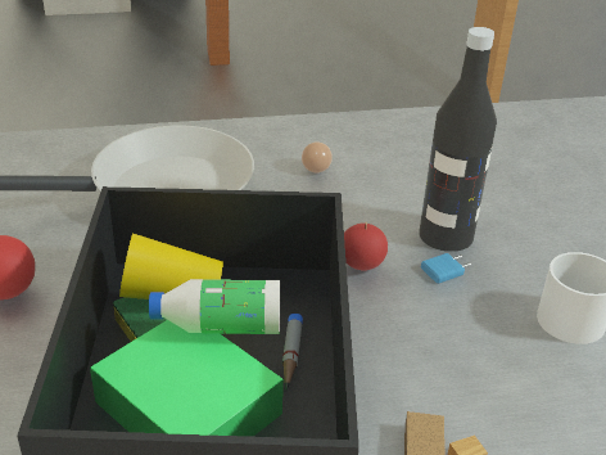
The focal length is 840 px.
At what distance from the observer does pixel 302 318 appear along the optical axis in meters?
1.019

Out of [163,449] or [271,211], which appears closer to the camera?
[163,449]

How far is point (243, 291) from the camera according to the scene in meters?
0.898

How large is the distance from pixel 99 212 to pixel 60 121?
1.905m

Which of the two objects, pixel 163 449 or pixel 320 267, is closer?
pixel 163 449

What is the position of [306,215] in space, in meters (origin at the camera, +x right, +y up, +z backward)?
(0.004, 0.015, -1.064)

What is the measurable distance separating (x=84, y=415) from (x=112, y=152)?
501mm

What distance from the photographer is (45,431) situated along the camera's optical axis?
729 millimetres

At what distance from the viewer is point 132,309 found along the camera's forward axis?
99.4 centimetres

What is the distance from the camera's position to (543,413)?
0.932 m

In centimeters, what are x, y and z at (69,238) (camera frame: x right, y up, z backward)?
(-32.5, -1.5, -115.5)

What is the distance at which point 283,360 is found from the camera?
0.958 meters

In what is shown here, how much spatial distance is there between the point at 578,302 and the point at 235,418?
42.8 centimetres

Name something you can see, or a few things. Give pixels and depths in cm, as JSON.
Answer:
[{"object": "pan", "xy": [148, 165], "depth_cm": 131.0}, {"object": "block", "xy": [467, 454], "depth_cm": 85.7}, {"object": "mug", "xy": [579, 309], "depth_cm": 99.5}, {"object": "bottle", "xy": [221, 306], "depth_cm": 89.1}]

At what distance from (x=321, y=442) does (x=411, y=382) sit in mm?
252

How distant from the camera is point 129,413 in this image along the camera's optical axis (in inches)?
33.73

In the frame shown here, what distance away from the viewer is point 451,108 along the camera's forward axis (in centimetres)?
106.1
